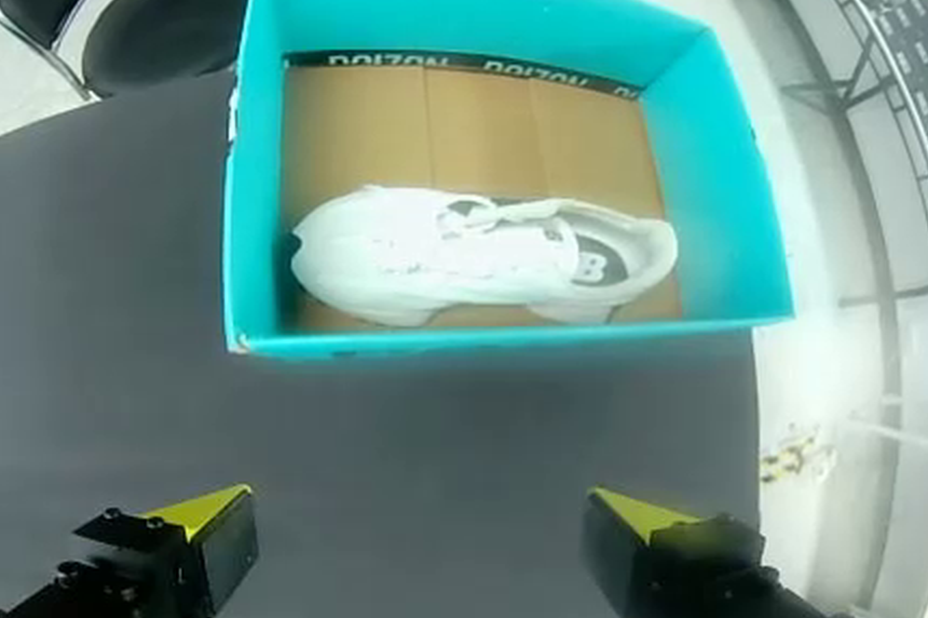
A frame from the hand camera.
Q: Would a 59 millimetres slot accommodate the white shoe widthwise? (yes/no)
A: No
Q: Please compare the shoebox and the white shoe and say which is nearer to the camera.
A: shoebox
